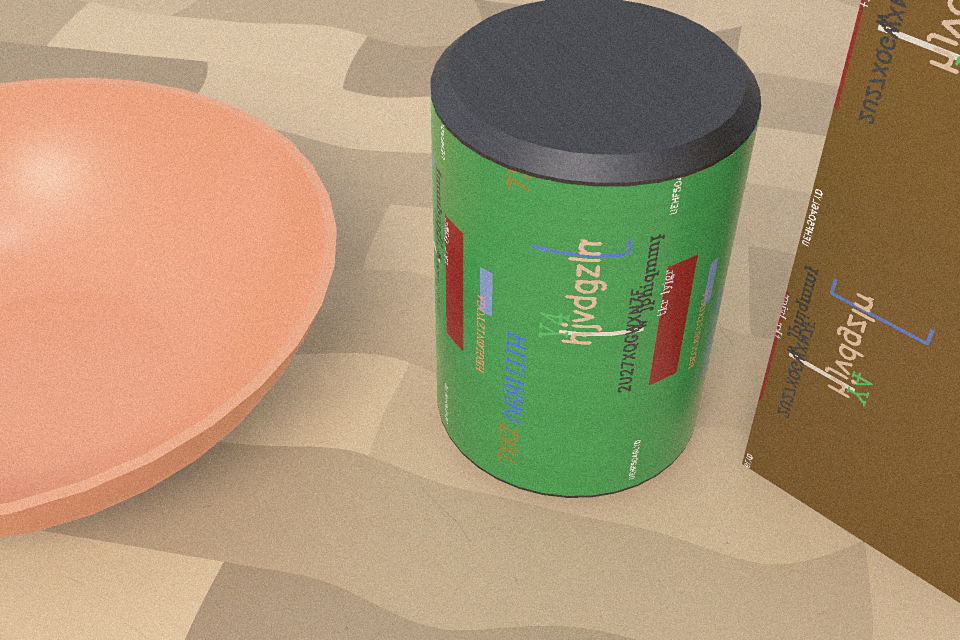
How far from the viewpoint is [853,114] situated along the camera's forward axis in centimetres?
23.5

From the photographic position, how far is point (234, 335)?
1.104 feet

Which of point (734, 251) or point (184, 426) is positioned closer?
point (184, 426)

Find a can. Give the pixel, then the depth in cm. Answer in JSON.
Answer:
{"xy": [583, 236], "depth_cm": 24.3}

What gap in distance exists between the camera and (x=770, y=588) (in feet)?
0.94

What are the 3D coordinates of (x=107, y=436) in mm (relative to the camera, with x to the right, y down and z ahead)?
(-102, 32, 317)

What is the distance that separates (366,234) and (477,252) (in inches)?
5.30

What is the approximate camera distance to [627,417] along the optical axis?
28.4cm

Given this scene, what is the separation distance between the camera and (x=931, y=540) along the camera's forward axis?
0.28m

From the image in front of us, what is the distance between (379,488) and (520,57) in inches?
4.76

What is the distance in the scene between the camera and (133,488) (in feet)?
0.86

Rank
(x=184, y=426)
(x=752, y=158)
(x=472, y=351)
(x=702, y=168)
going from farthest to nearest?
(x=752, y=158)
(x=184, y=426)
(x=472, y=351)
(x=702, y=168)

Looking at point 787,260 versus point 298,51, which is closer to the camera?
point 787,260

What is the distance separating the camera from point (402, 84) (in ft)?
1.50

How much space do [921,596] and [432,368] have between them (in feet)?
0.48

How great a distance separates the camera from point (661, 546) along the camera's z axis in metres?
0.30

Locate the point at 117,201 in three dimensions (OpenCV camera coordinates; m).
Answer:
(-0.116, -0.038, 0.370)

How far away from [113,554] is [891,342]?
196mm
